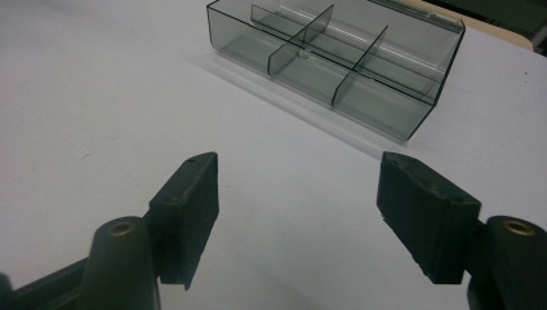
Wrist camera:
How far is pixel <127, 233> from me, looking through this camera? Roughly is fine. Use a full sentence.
The image puts pixel <127, 233> at a depth of 64 mm.
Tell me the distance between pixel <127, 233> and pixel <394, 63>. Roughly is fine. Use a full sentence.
The vector from pixel <127, 233> to pixel <394, 63> has a length of 275 mm.
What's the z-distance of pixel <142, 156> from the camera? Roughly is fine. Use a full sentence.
The camera is separated from pixel <142, 156> by 180 mm.
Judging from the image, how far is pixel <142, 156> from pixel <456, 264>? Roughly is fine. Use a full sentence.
Measured point to point, pixel <142, 156> and pixel <456, 264> are 173 mm apart.
